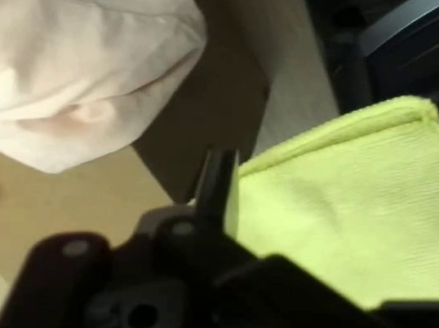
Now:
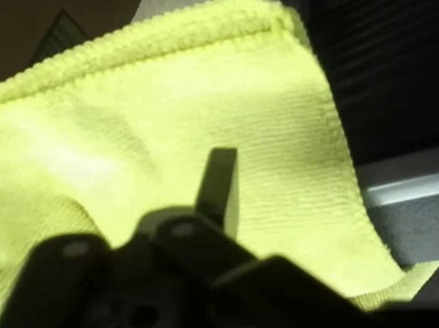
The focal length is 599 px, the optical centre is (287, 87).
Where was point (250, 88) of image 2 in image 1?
[405, 162]
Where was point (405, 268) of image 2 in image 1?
out of view
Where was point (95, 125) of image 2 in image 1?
[296, 196]
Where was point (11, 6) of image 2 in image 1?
[182, 139]
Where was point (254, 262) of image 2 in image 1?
on the gripper
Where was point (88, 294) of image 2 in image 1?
on the gripper
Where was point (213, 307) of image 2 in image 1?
on the gripper
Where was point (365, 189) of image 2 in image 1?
out of view
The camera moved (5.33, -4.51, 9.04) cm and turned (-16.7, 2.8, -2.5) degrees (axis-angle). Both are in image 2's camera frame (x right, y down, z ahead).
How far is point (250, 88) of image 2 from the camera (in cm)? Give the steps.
In image 1: (405, 162)
Lens distortion: small
With the camera's turn undone = (405, 162) rotated by (16.7, -2.8, 2.5) degrees = (376, -9)
Parallax in x = 376 - 250 = 126 px
Pixels from centre = 376 - 287 = 89 px
Depth = (focal length · move right - pixels from centre · move ahead) / parallax = (599 · 5.33 - 89 · 9.04) / 126 = (3192.67 - 804.56) / 126 = 2388.11 / 126 = 19.0 cm
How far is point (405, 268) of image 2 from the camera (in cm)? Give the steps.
In image 1: out of view, so can't triangulate
Estimated depth ≈ 21.1 cm
